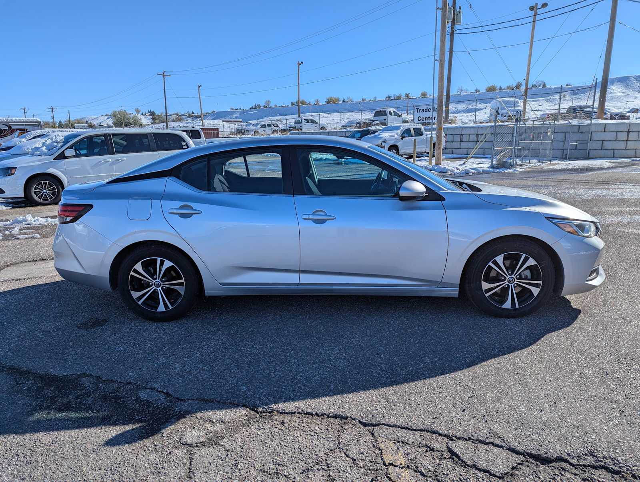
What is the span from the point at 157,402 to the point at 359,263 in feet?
6.18

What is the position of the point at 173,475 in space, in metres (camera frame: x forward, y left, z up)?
(2.27, 0.73, -1.17)

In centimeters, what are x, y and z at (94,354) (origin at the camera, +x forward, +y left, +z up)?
(353, 174, -88)

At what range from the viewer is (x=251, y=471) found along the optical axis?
2295 mm

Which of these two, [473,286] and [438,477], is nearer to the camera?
[438,477]

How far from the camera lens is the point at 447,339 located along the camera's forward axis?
12.0ft

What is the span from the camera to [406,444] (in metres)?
2.46

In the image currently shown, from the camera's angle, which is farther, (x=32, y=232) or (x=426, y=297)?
(x=32, y=232)

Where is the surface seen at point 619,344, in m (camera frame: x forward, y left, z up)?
(3.55, -2.33, -0.80)

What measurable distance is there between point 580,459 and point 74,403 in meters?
2.94

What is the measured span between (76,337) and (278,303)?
1.78m

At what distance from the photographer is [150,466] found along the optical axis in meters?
2.33

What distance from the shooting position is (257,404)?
2848 millimetres

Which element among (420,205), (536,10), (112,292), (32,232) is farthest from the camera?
(536,10)

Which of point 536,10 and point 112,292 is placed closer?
point 112,292

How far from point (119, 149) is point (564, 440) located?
11.2 meters

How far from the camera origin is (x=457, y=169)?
17.7m

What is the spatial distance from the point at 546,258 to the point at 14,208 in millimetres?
11637

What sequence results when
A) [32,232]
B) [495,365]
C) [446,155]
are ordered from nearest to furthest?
[495,365] → [32,232] → [446,155]

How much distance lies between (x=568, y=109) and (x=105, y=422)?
4501 cm

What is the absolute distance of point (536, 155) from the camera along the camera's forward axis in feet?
70.3

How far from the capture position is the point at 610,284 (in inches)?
194

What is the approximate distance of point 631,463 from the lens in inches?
90.0
